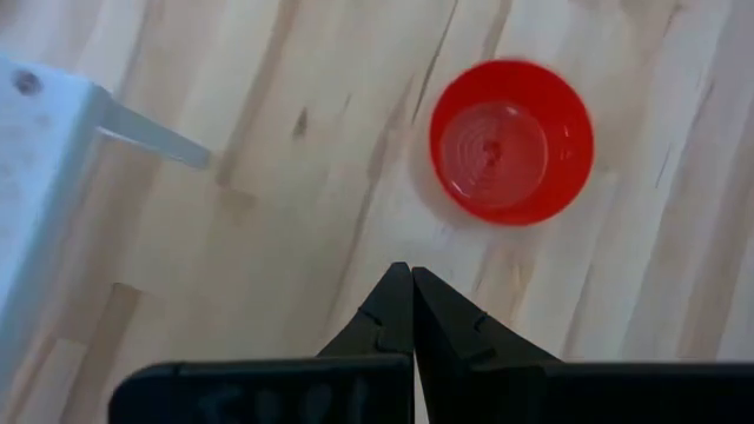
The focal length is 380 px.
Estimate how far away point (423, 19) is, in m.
0.312
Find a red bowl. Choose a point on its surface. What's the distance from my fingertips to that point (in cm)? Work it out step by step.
Where the fingertips would meet: pixel (415, 282), depth ~ 11.0 cm
Red bowl: pixel (511, 137), depth ~ 30.7 cm
Forward = object depth - fingertip depth = 30.7 - 11.0 = 19.7 cm
Right of the fingertips ~ 9.6 cm
Down from the fingertips ~ -8.2 cm
Total distance = sqrt(forward**2 + right**2 + down**2) = sqrt(19.7**2 + 9.6**2 + (-8.2)**2) = 23.4 cm
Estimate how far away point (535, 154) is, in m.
0.307
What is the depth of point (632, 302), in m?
0.309
